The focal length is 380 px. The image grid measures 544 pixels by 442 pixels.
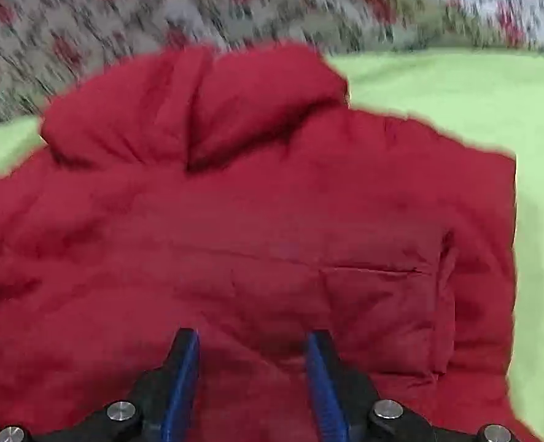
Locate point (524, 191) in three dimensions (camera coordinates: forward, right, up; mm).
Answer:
(228, 182, 24)

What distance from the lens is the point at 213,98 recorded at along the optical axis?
0.887ft

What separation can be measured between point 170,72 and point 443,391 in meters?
0.296

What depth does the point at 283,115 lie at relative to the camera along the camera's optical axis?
263mm

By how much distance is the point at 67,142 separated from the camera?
291 mm

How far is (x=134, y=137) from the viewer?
0.281m

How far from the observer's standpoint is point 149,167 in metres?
0.263

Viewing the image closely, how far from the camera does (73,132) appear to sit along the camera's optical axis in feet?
0.954

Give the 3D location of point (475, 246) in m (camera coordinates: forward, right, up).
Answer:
(0.163, 0.098, -0.011)

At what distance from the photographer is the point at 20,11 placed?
33.1cm

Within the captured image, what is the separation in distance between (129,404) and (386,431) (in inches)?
2.25

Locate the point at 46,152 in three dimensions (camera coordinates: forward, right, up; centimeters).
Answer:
(31.3, -21.4, 6.9)

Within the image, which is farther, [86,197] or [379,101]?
[379,101]

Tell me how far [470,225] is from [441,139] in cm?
7.4

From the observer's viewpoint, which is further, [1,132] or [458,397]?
[1,132]

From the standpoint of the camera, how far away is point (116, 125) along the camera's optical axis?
285mm

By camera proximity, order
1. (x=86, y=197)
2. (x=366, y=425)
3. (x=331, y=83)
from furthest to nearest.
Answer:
(x=331, y=83) > (x=86, y=197) > (x=366, y=425)

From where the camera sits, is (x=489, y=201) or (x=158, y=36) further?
(x=158, y=36)

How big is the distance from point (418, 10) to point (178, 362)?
0.377m

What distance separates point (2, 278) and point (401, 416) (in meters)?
0.222

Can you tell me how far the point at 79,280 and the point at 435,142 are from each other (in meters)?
0.219

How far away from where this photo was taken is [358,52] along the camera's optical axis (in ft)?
1.202

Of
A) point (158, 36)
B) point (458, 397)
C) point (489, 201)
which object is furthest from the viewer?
point (158, 36)
